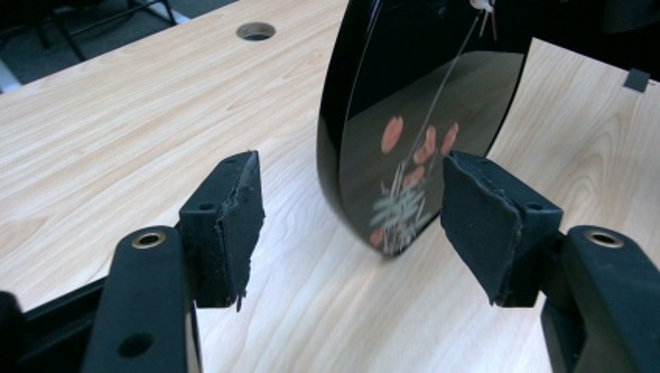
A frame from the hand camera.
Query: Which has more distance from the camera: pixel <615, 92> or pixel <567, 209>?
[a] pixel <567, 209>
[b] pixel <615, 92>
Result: b
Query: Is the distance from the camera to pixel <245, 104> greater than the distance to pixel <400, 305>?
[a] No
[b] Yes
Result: b
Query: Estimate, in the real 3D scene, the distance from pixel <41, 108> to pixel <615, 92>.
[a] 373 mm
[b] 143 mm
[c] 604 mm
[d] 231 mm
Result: c
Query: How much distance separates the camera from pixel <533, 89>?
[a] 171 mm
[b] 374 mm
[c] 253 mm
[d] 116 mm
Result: b
